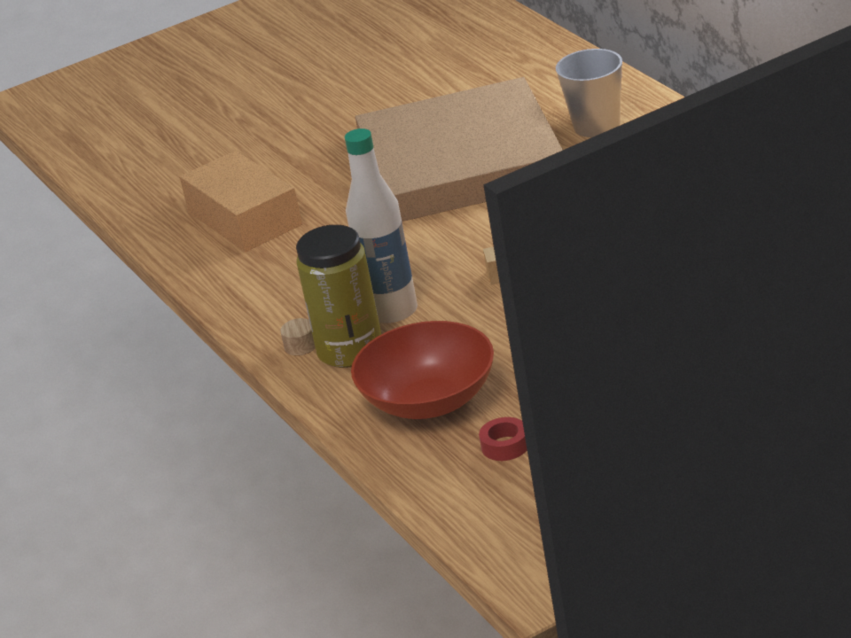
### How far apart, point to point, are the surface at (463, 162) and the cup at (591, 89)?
0.19 meters

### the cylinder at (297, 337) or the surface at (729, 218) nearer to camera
the surface at (729, 218)

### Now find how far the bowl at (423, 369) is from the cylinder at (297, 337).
0.16 meters

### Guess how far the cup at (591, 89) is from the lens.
2.84 meters

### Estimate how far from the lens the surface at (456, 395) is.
2.38 meters

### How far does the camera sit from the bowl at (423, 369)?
2.50 meters

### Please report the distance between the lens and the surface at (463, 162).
2.80 meters

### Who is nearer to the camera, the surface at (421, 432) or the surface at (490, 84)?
the surface at (421, 432)

